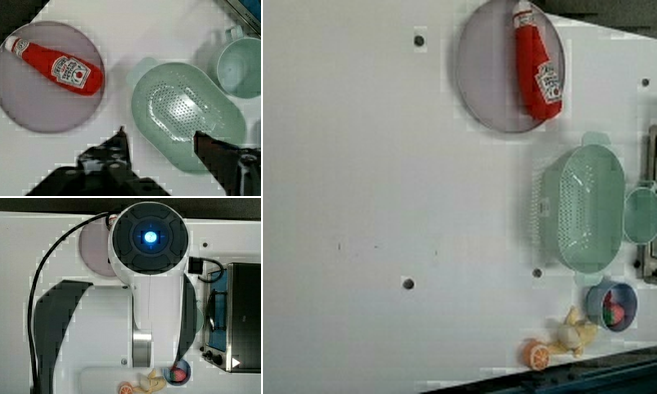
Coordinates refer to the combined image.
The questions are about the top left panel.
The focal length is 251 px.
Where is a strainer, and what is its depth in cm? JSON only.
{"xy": [186, 122], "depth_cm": 56.1}
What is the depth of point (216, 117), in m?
0.539
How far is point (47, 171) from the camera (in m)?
0.582
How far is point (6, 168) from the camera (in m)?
0.580
